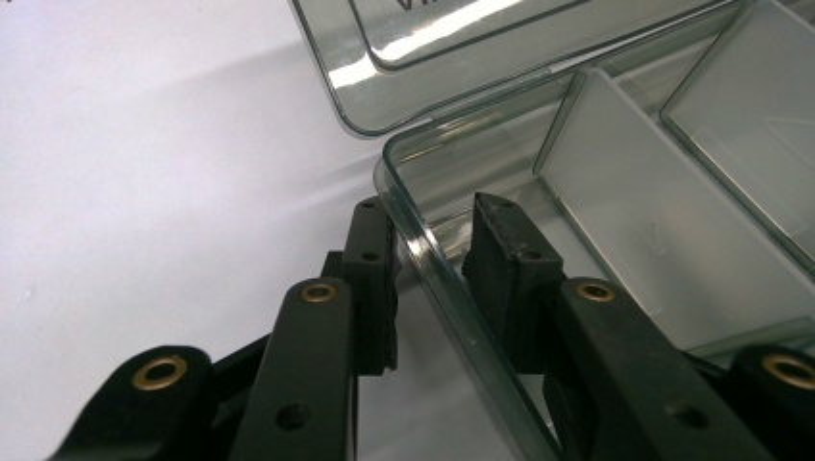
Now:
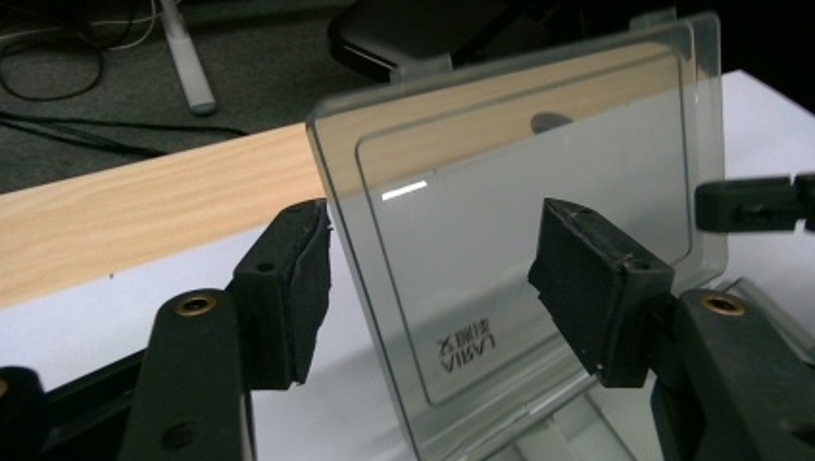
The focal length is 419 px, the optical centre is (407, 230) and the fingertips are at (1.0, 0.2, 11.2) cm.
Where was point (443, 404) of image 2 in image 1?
[400, 66]
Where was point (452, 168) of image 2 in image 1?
out of view
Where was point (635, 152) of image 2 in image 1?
out of view
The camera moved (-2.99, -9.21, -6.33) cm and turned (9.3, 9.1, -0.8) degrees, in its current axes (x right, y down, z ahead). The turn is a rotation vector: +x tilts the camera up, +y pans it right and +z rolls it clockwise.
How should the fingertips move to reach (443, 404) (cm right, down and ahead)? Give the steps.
Same point in image 1: (400, 66)
Lens distortion: small
Without the rotation = (400, 66) rotated by (-9.3, -9.1, 0.8) degrees = (336, 138)
Disparity in y = 138 − 404 = -266 px
Pixels from centre = 138 − 230 = -92 px
Depth = (focal length × move down − pixels from centre × move ahead) ÷ disparity = (419 × (-9.21) − (-92) × (-6.33)) ÷ (-266) = (-3858.99 − 582.36) ÷ (-266) = -4441.35 ÷ (-266) = 16.7 cm
Right of the camera = (x − centre x) × depth ÷ focal length = (443 − 407) × 16.7 ÷ 419 = 1.4 cm
Down from the camera = (y − centre y) × depth ÷ focal length = (404 − 230) × 16.7 ÷ 419 = 6.9 cm
Offset = (right, down, depth) − fingertips = (1.4, 6.9, 16.7) − (1.0, 0.2, 11.2) = (0.4, 6.7, 5.5) cm
If I closed now, would that point be between the fingertips? no
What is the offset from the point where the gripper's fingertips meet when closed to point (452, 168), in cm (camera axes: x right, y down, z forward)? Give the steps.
Same point in image 1: out of view, so can't triangulate
Depth ≈ 15.4 cm
Right of the camera = (x − centre x) × depth ÷ focal length = (452 − 407) × 15.4 ÷ 419 = 1.7 cm
Down from the camera = (y − centre y) × depth ÷ focal length = (168 − 230) × 15.4 ÷ 419 = -2.3 cm
Offset = (right, down, depth) − fingertips = (1.7, -2.3, 15.4) − (1.0, 0.2, 11.2) = (0.7, -2.5, 4.2) cm
If I closed now, would that point be between the fingertips? no
